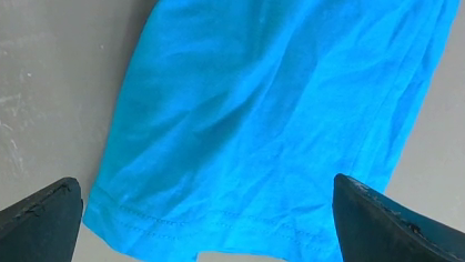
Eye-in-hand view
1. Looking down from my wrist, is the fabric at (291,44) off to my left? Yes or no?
No
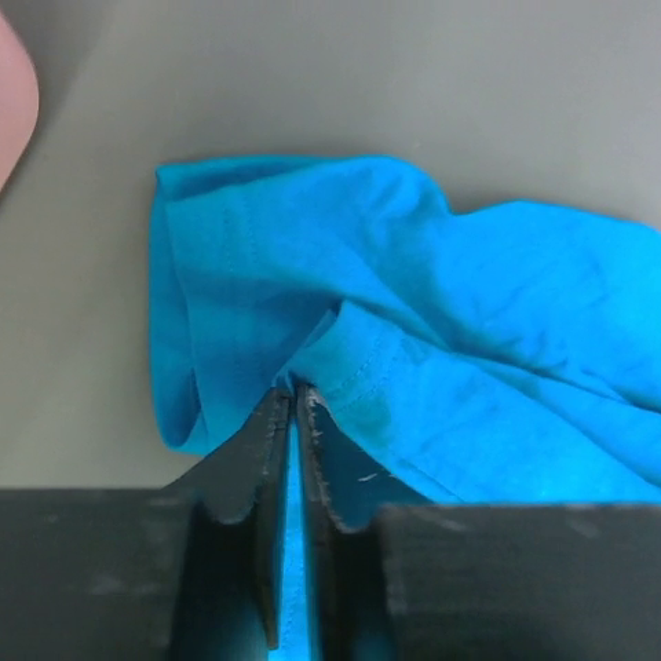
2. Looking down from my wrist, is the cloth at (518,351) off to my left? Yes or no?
No
